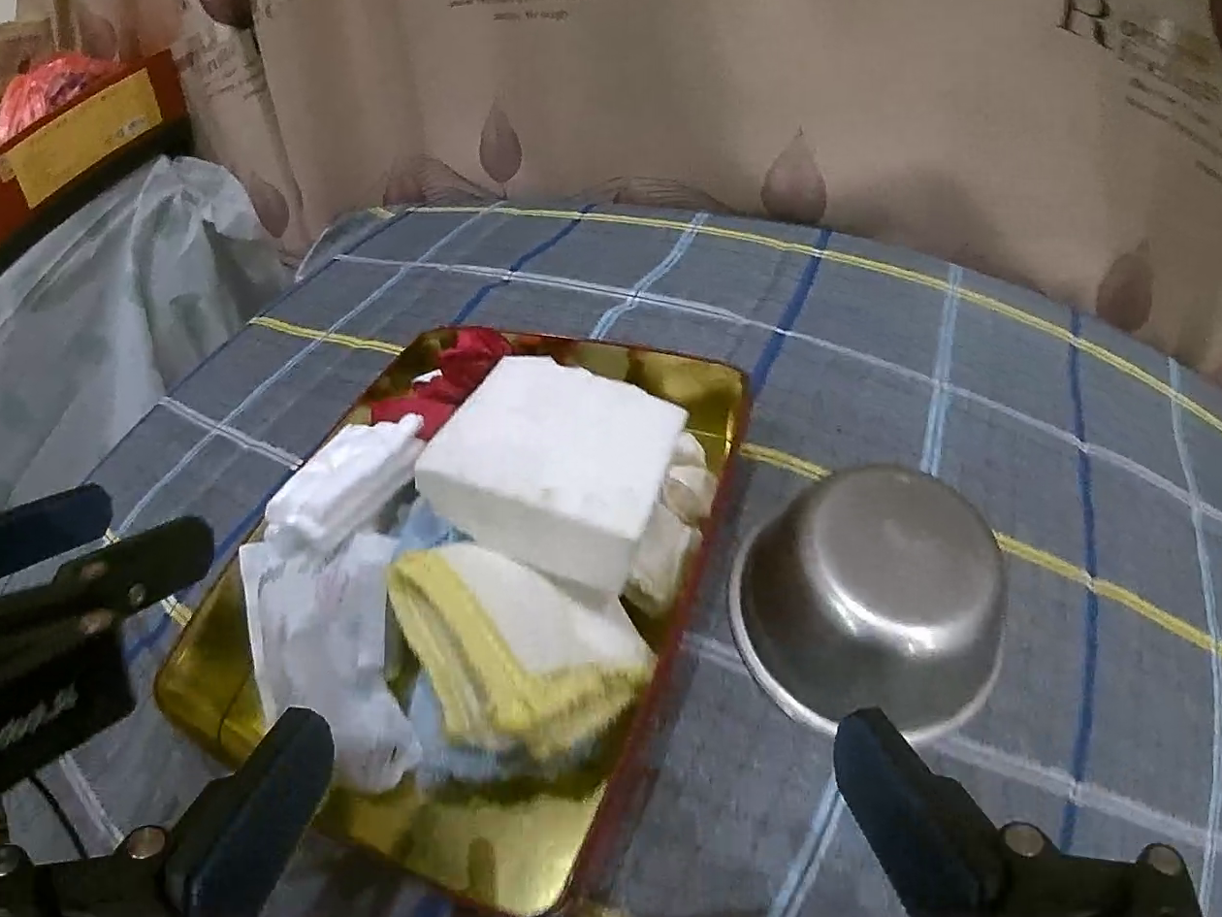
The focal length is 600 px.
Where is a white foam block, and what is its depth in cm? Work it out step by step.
Position in the image: (551, 465)
Edges: (446, 424), (654, 504)
Size in the image = √((654 - 446)² + (504 - 424)²) = 223 px
Actual size ≈ 7.0 cm
Depth = focal length × actual size / size in the image = 600 × 7.0 / 223 = 18.8 cm
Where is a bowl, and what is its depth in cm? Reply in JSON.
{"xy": [869, 597], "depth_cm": 18.9}
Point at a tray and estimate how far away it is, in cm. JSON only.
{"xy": [519, 846], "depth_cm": 18.7}
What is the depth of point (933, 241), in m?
0.36
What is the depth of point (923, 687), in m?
0.18
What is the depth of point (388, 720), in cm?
19.9
